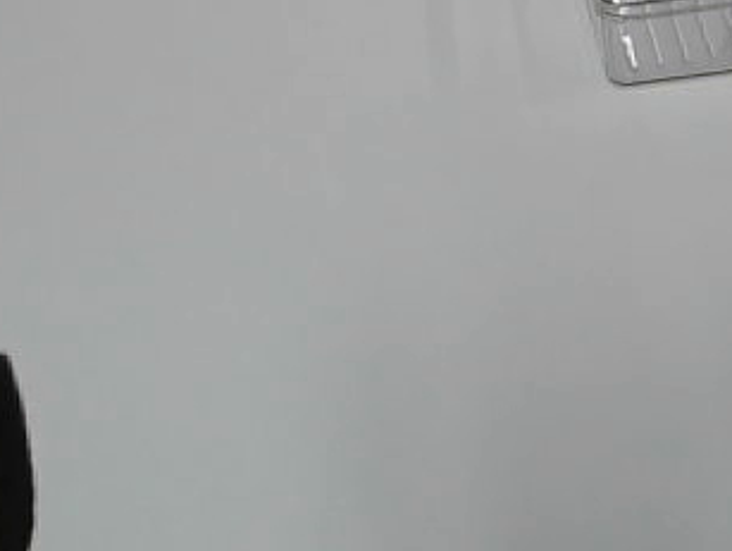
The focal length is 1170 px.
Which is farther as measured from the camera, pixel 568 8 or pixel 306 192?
pixel 568 8

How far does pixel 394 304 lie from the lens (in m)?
0.42

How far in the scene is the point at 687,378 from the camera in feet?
1.27

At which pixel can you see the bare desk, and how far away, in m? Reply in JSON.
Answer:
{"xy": [215, 194], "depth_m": 0.457}

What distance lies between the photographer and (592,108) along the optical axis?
0.46 meters

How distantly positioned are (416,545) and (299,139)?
0.555 feet

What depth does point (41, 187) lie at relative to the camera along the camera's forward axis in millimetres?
470

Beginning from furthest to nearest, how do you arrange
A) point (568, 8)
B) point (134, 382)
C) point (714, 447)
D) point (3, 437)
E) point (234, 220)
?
point (568, 8)
point (234, 220)
point (134, 382)
point (714, 447)
point (3, 437)

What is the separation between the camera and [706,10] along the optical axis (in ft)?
1.38

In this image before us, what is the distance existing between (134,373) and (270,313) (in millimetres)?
49

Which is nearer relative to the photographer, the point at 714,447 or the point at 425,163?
the point at 714,447

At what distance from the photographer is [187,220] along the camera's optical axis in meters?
0.45

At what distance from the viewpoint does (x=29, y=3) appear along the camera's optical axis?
528mm

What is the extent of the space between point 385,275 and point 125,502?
4.39 inches

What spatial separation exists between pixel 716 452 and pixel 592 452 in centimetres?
3.9

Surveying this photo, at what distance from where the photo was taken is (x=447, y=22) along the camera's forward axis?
1.610ft

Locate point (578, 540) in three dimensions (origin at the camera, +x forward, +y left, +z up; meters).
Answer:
(0.365, -0.064, -0.079)

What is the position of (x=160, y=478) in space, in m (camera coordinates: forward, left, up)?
(0.397, 0.064, -0.063)
